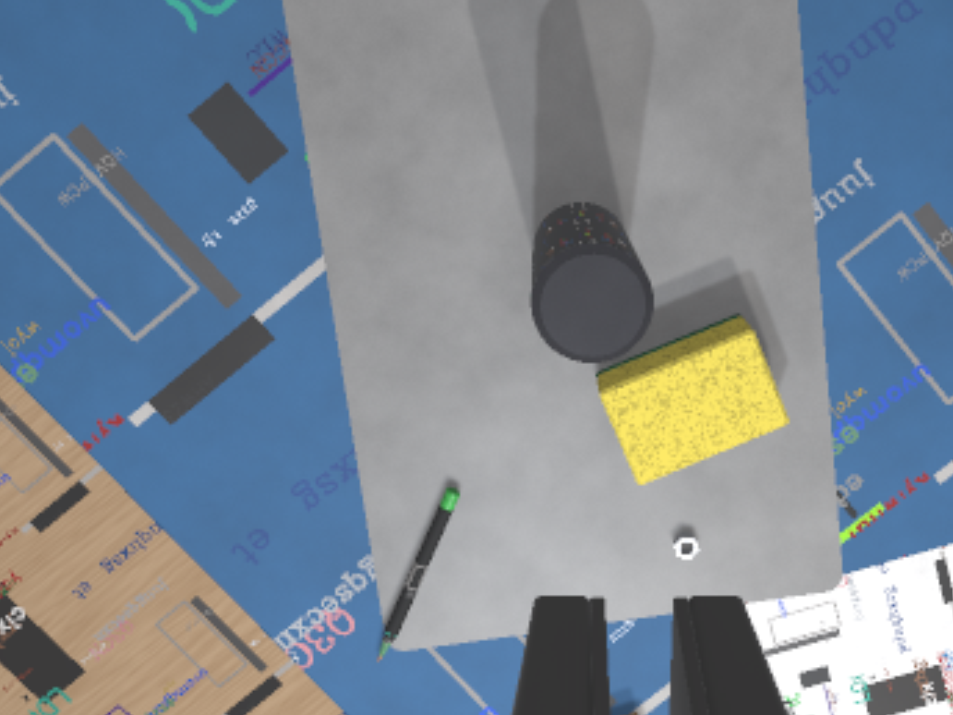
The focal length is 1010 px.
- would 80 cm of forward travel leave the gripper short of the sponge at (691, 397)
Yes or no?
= no
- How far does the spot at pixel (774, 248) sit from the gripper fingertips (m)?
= 0.44
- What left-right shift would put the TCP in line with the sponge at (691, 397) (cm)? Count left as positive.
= -5
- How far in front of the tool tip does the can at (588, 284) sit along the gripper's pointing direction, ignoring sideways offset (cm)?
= 29
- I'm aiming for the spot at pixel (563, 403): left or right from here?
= left
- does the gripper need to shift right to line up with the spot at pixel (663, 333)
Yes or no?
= yes
